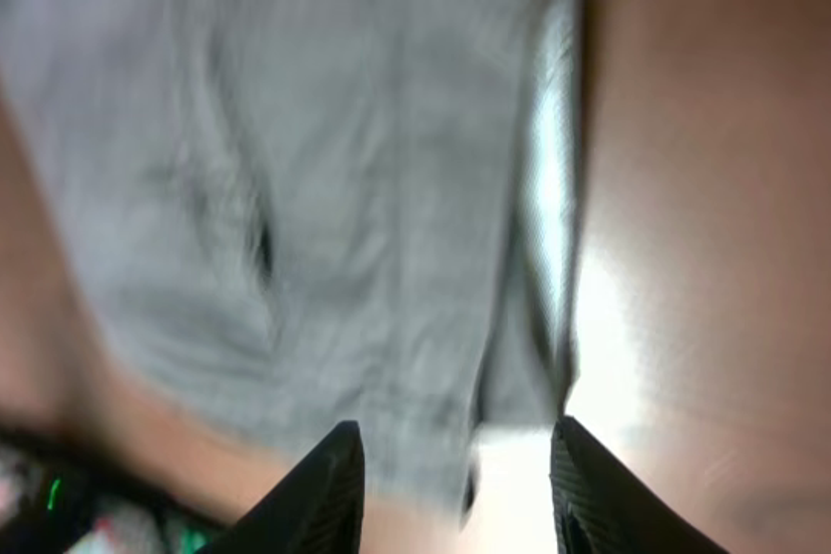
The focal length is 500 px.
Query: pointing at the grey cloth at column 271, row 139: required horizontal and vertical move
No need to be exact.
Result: 9 cm to the left; 3 cm up
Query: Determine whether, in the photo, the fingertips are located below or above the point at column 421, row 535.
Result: Above
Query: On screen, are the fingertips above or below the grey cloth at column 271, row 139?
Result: Below
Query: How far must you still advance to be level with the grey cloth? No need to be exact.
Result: Around 17 cm
